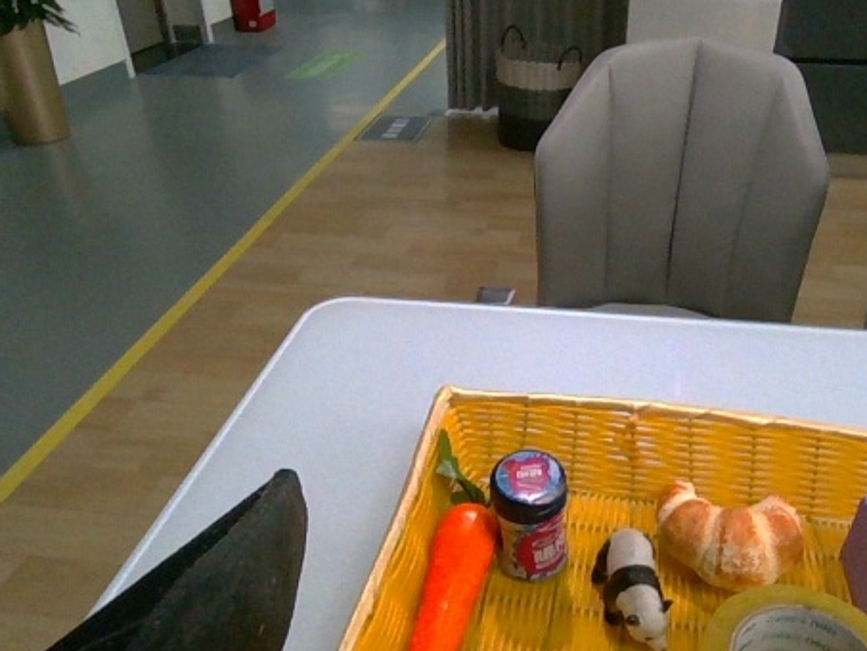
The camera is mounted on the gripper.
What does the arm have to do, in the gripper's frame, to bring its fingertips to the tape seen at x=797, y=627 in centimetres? right by 14.1 centimetres; down by 28.7 centimetres; forward by 21.5 centimetres
